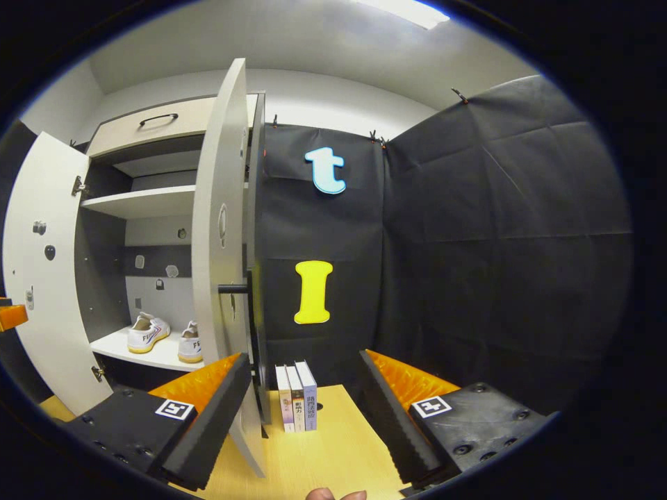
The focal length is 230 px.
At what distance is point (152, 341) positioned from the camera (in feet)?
1.33

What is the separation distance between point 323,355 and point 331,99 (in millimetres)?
1697

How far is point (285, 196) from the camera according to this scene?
0.95 m

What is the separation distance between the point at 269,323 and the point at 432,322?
27.04 inches

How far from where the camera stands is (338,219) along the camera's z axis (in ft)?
3.40

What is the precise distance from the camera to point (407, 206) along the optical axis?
0.98 m

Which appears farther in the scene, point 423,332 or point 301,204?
point 301,204

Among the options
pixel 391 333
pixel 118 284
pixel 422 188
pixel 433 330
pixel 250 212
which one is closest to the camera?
pixel 250 212

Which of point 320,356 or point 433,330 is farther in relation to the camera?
point 320,356

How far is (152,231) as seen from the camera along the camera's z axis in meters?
0.57

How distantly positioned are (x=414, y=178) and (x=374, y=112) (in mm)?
745

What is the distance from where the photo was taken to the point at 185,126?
0.36m

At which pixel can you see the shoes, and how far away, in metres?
(148, 333), 0.396 metres

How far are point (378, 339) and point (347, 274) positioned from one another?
42.5cm

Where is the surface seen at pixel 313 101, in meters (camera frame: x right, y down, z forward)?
(-0.081, -1.045, 1.091)

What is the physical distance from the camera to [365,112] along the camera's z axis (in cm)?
120.1

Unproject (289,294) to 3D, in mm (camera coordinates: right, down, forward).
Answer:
(-188, 218, 934)

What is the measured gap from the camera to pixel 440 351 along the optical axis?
2.376ft

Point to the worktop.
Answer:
(328,458)
